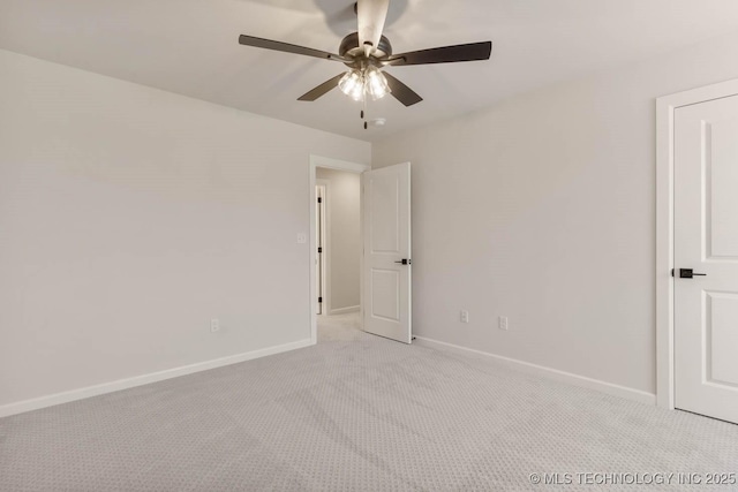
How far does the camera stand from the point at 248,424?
2.27 metres

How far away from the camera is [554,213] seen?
2.98 m

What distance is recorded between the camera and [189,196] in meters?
3.20

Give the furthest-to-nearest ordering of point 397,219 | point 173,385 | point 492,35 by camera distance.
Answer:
point 397,219, point 173,385, point 492,35

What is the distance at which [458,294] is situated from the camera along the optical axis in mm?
3697

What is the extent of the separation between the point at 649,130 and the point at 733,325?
1.37 m

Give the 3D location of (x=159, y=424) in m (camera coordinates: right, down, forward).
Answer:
(-1.33, 1.14, 2.27)

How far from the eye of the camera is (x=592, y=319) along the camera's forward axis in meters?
2.78

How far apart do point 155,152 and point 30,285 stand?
1.31 m

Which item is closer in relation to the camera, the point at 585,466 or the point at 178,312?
the point at 585,466

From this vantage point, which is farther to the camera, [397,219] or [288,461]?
[397,219]

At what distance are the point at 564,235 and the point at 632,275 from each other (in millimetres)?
547

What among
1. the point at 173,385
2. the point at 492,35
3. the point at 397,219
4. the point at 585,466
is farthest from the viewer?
the point at 397,219

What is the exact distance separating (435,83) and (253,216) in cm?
211

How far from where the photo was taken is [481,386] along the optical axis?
2854mm

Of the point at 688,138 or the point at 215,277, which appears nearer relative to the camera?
the point at 688,138

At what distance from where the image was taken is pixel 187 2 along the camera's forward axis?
6.26ft

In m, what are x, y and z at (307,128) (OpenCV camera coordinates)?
(-0.69, -1.32, 4.00)

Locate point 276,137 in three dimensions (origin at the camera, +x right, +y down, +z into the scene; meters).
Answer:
(-0.98, -1.14, 3.77)

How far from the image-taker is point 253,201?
360cm

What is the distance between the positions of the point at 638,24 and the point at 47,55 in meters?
3.83

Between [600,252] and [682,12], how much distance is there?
1.55 metres

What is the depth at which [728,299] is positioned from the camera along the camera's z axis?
2.24 metres
